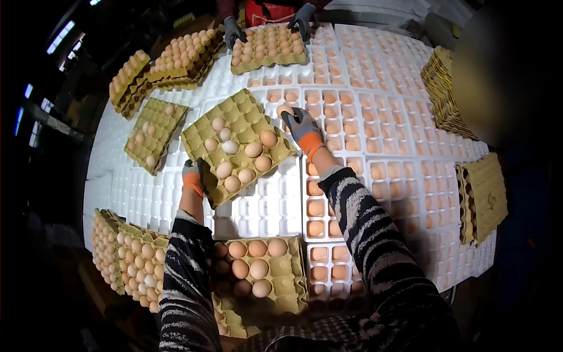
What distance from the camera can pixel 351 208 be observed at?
331 millimetres

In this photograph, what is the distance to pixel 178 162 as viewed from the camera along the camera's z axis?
0.547 meters

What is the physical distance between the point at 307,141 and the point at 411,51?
828 mm

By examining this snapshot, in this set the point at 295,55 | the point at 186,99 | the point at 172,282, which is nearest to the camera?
the point at 172,282

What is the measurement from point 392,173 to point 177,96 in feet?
2.918

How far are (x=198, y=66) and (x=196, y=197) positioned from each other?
534mm

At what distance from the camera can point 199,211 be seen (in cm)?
38.0

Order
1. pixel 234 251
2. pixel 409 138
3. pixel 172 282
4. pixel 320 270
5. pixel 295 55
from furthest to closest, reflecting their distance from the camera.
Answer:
1. pixel 295 55
2. pixel 409 138
3. pixel 320 270
4. pixel 234 251
5. pixel 172 282

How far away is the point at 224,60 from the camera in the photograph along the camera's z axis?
2.132ft

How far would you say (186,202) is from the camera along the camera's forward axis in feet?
1.180

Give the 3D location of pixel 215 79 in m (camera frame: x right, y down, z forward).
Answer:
(-0.299, -0.383, 0.617)

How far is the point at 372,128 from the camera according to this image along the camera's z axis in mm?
526

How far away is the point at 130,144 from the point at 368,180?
0.901 meters

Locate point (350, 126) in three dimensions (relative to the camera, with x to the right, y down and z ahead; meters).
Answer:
(0.194, -0.151, 0.538)

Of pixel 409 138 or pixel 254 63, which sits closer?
pixel 409 138

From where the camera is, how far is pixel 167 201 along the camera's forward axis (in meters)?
0.513

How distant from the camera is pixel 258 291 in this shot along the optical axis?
341 millimetres

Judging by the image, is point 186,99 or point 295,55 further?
point 186,99

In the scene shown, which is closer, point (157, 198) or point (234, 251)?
point (234, 251)

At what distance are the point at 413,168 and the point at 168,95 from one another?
1028mm

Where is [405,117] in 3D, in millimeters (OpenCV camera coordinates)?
(404, -195, 509)

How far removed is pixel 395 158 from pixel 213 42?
0.851 m

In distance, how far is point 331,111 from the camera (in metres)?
0.557
